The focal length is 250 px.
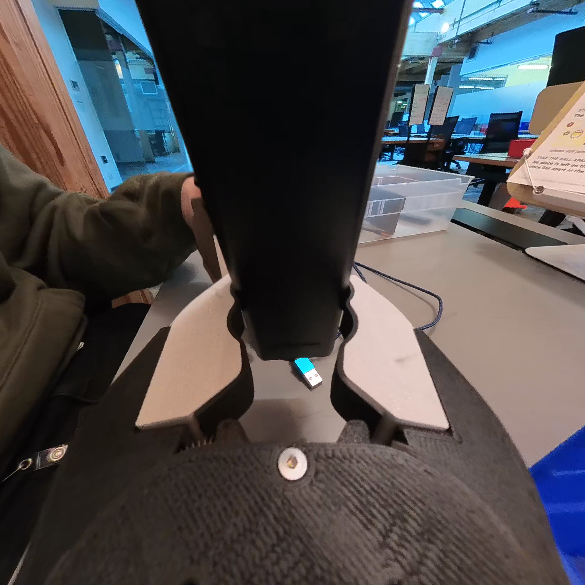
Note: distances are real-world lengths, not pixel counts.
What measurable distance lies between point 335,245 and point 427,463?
2.60 inches

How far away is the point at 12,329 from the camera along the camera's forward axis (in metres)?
0.222

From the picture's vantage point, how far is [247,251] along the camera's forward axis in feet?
0.291

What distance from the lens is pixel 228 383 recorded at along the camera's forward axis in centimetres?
7.0

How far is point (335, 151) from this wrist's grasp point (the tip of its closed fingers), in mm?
86

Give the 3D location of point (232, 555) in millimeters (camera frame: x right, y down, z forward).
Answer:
(-10, 42, 39)

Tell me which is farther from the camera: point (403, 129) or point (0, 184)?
point (403, 129)

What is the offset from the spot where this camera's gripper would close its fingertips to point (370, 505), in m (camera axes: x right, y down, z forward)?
(0.014, 0.046, -0.100)

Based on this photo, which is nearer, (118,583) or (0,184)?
(118,583)

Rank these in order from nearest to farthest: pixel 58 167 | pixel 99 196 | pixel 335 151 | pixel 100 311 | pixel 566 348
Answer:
pixel 335 151 < pixel 566 348 < pixel 100 311 < pixel 58 167 < pixel 99 196

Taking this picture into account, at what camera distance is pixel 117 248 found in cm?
27.7

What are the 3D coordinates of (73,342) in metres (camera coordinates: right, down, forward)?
(-0.236, 0.054, 0.264)

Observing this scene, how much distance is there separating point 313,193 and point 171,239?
0.825 ft

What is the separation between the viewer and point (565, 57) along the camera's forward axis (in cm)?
128.0

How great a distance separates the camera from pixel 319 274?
0.323ft

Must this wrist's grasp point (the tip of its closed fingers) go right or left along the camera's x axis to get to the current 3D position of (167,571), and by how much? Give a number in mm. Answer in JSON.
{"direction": "left", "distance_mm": 19}

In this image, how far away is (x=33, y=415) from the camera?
0.650 feet

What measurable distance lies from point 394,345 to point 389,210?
0.409m

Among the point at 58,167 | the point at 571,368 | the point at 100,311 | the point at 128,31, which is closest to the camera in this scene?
the point at 571,368

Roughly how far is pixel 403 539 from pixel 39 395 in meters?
0.284

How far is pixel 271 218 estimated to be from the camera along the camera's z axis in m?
0.079

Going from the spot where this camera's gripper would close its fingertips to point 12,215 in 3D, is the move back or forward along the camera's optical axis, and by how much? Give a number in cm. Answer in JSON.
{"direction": "forward", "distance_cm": 10.7}

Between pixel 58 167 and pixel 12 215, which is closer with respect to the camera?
pixel 12 215

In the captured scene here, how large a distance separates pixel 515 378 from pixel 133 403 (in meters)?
0.276

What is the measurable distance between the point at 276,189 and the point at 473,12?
8.151 metres

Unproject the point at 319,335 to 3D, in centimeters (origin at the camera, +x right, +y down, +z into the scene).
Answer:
(1.5, 2.3, 13.1)

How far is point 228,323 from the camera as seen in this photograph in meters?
0.093
